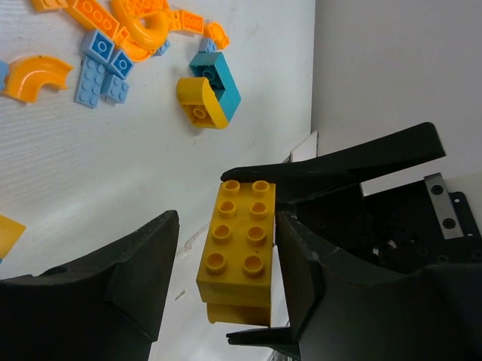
Verify: width of the yellow brick at (x=235, y=268) > 0.5 inches?
yep
Estimate the camera's range to the yellow brick at (x=235, y=268).
around 5.0 inches
Let me know the length of the yellow brick at (x=235, y=268).
around 2.5 inches
